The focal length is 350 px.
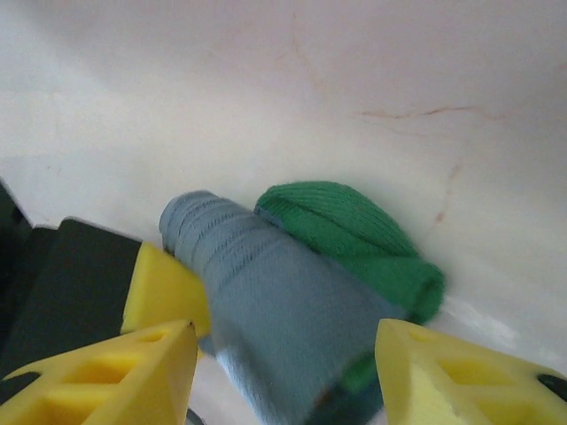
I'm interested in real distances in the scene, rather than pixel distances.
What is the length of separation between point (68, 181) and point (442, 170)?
0.834ft

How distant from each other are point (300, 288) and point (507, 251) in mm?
65

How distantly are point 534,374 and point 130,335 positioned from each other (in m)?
0.08

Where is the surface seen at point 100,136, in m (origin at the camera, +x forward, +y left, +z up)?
(0.217, 0.114, 0.048)

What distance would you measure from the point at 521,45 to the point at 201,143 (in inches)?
5.08

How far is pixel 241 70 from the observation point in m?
0.15

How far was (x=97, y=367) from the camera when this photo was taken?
0.236ft

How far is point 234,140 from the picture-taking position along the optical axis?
157mm

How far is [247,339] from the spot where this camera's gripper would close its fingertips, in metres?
0.02

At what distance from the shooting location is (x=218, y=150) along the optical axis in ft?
0.54

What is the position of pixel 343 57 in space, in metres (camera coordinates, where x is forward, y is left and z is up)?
(0.120, -0.021, 0.054)

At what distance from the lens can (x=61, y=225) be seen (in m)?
0.13

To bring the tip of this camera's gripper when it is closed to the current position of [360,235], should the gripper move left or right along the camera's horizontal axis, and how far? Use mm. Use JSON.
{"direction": "right", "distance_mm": 26}

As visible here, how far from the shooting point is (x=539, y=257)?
0.335 ft

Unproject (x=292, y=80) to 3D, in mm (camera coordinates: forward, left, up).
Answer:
(133, -4, 51)

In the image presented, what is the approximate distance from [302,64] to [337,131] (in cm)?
2.9

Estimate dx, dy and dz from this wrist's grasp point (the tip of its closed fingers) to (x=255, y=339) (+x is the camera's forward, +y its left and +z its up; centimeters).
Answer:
(1.1, 0.9, -0.5)

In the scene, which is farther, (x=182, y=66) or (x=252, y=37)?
(x=182, y=66)

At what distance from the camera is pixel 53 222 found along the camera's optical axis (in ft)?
0.94

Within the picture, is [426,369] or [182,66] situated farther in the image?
[182,66]

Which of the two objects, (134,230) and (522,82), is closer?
(522,82)

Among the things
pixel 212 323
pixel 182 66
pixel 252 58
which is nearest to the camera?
pixel 212 323

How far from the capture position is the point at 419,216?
0.390 ft

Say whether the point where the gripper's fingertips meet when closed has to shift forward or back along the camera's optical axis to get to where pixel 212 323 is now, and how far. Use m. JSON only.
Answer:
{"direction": "forward", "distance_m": 0.025}

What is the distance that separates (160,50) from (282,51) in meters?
0.07

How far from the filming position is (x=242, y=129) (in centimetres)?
15.3

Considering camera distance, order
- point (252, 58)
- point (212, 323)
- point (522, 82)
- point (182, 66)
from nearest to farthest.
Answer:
point (522, 82), point (212, 323), point (252, 58), point (182, 66)
